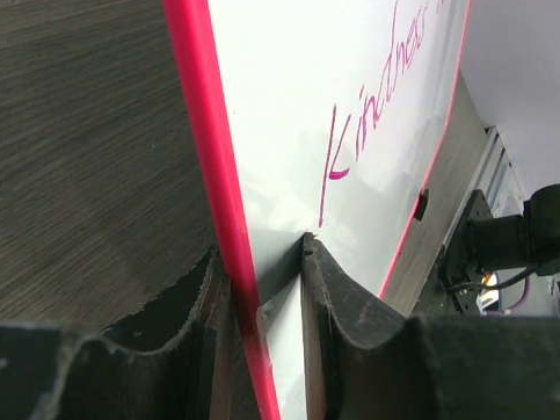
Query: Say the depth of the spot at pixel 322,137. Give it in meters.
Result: Approximately 0.149 meters
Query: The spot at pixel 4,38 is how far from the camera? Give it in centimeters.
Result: Approximately 20.6 centimeters
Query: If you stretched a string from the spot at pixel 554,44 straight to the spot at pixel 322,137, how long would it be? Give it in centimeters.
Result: Approximately 68.1 centimeters
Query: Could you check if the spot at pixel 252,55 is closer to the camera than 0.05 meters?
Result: No
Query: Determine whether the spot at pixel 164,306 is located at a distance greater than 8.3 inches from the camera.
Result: No
